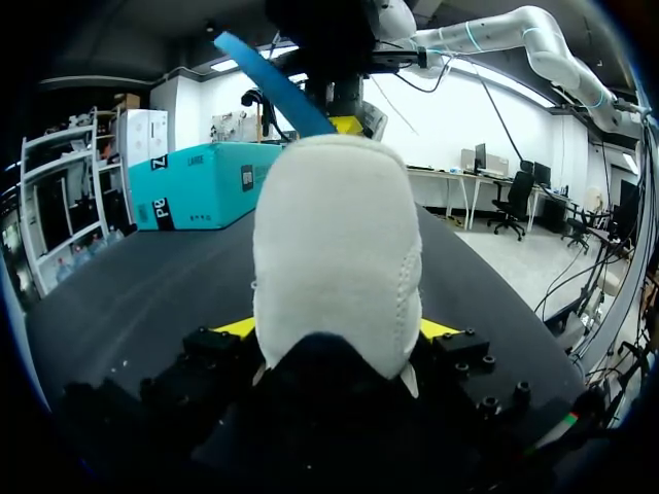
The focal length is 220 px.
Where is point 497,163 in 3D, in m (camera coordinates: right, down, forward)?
(2.663, -1.284, 2.614)

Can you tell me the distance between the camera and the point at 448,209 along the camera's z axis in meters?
3.092

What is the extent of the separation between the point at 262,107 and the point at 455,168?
9.101ft

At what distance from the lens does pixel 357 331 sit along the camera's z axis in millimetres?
56

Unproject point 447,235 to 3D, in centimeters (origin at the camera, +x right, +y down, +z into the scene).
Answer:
(19.1, -1.2, 33.2)

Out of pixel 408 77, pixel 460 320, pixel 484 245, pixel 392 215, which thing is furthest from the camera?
pixel 408 77

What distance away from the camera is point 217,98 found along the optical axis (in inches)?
106.26

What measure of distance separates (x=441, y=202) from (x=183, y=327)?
11.754ft

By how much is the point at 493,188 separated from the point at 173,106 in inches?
204.67

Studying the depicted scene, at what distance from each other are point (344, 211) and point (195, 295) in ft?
0.639

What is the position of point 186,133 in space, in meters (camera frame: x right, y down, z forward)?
(-2.398, -1.770, 2.597)

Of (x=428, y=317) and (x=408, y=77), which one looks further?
(x=408, y=77)

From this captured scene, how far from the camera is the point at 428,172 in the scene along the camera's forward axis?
2.410 m

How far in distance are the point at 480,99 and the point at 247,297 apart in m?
3.989

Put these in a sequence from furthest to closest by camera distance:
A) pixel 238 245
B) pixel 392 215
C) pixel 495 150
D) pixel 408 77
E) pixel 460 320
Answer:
pixel 495 150 → pixel 408 77 → pixel 238 245 → pixel 460 320 → pixel 392 215

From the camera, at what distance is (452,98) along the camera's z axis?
2407 mm

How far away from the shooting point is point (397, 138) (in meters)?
2.768

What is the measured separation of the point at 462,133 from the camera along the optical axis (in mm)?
2602

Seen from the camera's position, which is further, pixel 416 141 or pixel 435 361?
pixel 416 141

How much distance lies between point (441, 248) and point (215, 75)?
13.927 feet

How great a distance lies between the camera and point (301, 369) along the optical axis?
0.165 feet

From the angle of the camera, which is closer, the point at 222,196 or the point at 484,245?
the point at 222,196

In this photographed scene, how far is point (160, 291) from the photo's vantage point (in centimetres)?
17.6
